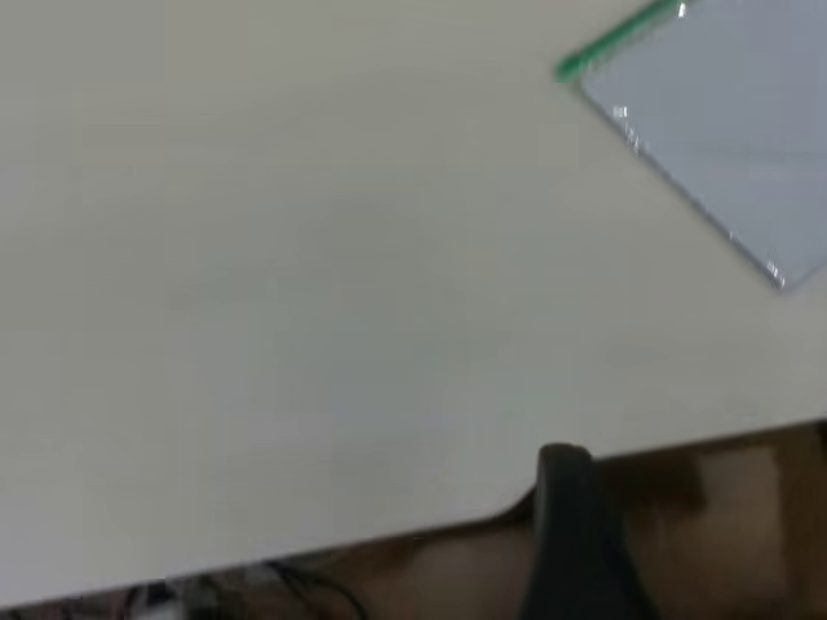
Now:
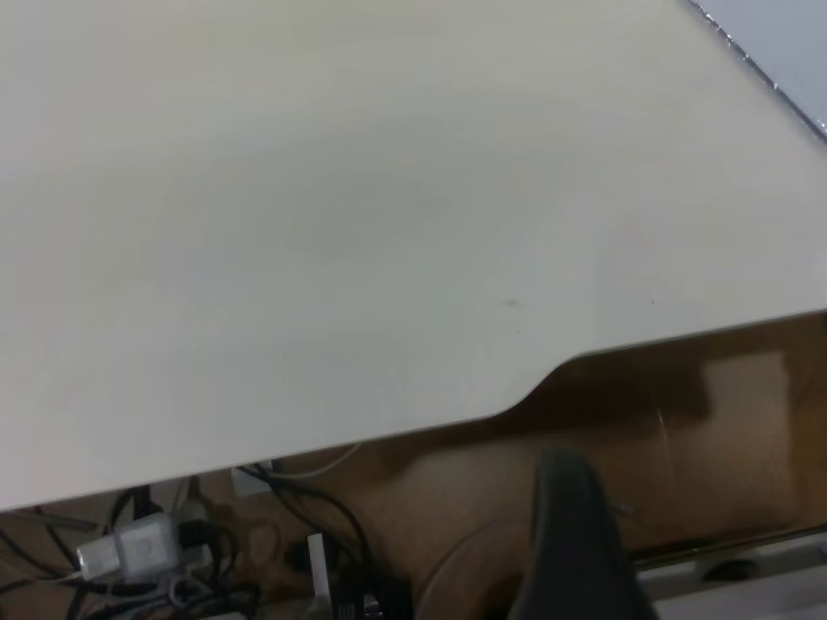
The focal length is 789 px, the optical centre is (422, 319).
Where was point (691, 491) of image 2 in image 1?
[689, 582]
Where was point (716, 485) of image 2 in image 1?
[713, 576]
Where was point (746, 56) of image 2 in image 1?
[699, 207]
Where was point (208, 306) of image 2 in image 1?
[241, 419]
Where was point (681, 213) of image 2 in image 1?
[646, 341]
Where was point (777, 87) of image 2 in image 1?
[732, 235]
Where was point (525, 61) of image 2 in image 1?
[512, 211]
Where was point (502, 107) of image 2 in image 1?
[492, 250]
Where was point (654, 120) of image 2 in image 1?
[621, 262]
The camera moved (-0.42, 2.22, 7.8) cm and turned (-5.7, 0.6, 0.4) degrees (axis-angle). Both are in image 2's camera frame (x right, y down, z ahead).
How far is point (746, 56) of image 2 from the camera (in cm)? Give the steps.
Same point in image 1: (699, 207)
Lens distortion: small
With the camera's turn undone = (699, 207) rotated by (5.7, -0.6, -0.4) degrees = (694, 124)
Shift in y = 124 − 56 = 68 px
Pixels from centre = 124 − 319 = -195 px
Depth = (focal length × move down − pixels from centre × move ahead) ÷ shift = (789 × 2.22 − (-195) × 7.8) ÷ 68 = (1751.58 − (-1521)) ÷ 68 = 3272.58 ÷ 68 = 48.1 cm
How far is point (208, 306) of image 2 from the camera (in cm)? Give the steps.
Same point in image 1: (241, 419)
Lens distortion: small
With the camera's turn undone = (241, 419) rotated by (5.7, -0.6, -0.4) degrees = (234, 341)
Shift in y = 341 − 306 = 35 px
Pixels from centre = 341 − 319 = 22 px
Depth = (focal length × move down − pixels from centre × move ahead) ÷ shift = (789 × 2.22 − 22 × 7.8) ÷ 35 = (1751.58 − 171.6) ÷ 35 = 1579.98 ÷ 35 = 45.1 cm
